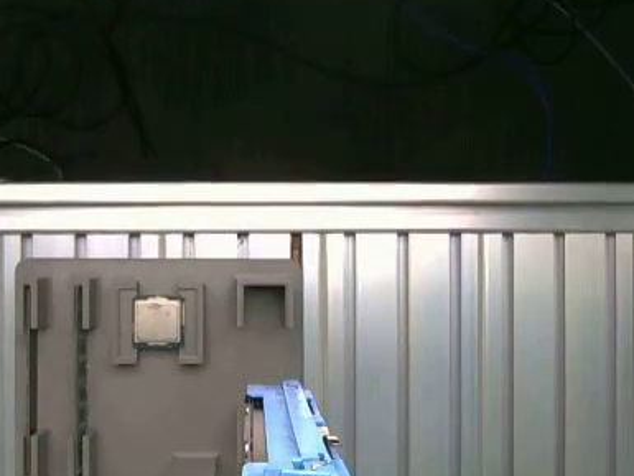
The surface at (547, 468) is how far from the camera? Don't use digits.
forty-nine centimetres
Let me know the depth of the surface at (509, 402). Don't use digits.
forty-nine centimetres
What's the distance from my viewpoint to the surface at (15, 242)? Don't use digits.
forty-six centimetres
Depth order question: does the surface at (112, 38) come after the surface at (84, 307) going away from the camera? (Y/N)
Y
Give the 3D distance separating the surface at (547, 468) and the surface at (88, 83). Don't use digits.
one hundred thirteen centimetres
